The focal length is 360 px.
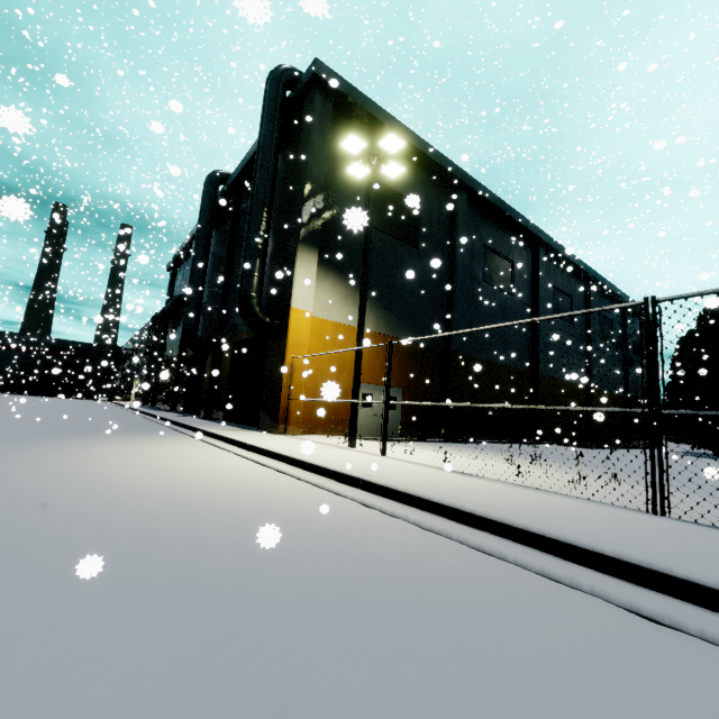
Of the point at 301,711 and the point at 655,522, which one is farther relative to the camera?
the point at 655,522

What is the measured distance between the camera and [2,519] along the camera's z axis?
139 inches

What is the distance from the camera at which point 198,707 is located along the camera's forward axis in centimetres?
156

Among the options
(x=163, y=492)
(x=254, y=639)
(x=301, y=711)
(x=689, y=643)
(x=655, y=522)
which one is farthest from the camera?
(x=163, y=492)

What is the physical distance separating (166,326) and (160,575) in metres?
40.9

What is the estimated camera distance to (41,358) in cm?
6912

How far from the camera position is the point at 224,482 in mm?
5984

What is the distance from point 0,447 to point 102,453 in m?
2.04

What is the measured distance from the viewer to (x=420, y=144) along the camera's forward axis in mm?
18984

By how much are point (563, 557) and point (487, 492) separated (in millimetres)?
2058

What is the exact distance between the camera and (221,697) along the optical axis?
1.60 m

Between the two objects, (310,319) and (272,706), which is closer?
(272,706)

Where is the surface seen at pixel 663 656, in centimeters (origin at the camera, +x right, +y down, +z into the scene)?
(183, 179, 217)

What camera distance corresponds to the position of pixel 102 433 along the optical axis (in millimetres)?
12000

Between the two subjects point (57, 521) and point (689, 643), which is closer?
point (689, 643)

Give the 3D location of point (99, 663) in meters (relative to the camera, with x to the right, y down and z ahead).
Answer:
(-1.27, 1.49, 1.76)

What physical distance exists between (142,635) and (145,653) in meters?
0.17

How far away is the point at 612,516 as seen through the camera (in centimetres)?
452

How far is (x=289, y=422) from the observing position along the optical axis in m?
13.8

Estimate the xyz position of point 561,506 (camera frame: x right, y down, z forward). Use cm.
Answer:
(273, 199, 488)

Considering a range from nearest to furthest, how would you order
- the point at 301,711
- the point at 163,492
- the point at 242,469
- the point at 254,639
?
the point at 301,711, the point at 254,639, the point at 163,492, the point at 242,469

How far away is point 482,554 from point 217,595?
2.49 metres

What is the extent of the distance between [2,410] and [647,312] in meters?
26.9
